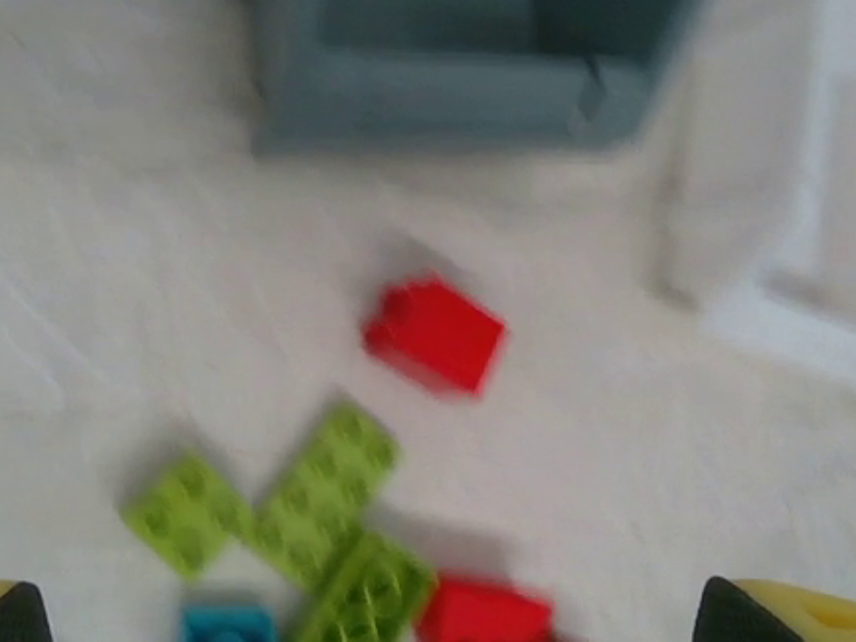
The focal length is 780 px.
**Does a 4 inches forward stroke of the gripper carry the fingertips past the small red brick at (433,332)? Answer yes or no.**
No.

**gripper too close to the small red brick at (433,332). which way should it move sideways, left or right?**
Left.

